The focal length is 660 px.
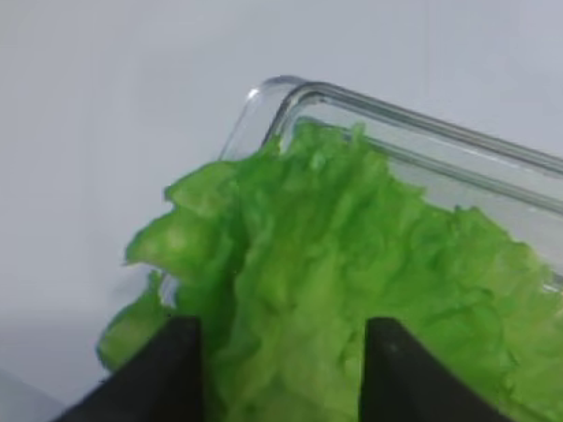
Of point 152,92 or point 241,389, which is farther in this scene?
point 152,92

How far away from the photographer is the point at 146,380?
91mm

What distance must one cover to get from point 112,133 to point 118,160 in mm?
12

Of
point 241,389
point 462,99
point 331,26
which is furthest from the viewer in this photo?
point 331,26

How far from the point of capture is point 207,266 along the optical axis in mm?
138

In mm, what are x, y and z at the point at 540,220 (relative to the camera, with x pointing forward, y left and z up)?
(176, -68, -3)

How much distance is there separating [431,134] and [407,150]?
0.012m

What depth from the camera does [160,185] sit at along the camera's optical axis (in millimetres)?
248

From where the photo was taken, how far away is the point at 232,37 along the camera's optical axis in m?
0.259

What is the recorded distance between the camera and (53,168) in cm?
26.0

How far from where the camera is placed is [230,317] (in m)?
0.141

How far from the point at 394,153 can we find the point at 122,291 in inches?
4.61

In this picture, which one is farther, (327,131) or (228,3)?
(228,3)

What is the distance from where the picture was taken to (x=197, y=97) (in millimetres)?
255

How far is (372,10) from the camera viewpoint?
0.249 meters

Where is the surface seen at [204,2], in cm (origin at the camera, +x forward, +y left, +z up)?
(26.7, 3.1, 8.3)

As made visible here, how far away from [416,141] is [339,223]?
0.028 metres

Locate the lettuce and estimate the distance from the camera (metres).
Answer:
(308,335), 0.163 metres
